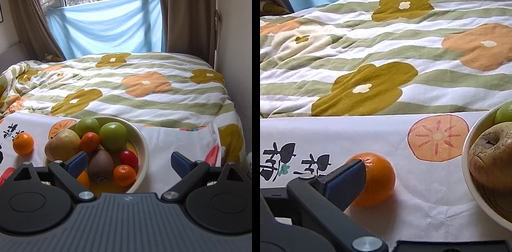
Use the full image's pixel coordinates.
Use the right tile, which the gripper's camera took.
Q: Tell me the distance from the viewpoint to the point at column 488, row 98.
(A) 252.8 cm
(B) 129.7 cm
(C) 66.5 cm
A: C
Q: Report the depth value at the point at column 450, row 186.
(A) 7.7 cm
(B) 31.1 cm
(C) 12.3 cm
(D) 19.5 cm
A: B
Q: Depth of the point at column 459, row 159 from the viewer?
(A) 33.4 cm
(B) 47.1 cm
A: A
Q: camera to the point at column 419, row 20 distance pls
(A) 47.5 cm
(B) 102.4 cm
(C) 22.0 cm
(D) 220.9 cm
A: B
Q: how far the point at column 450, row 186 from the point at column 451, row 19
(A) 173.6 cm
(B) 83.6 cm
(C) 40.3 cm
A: B
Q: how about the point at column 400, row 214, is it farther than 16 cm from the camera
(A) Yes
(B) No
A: A
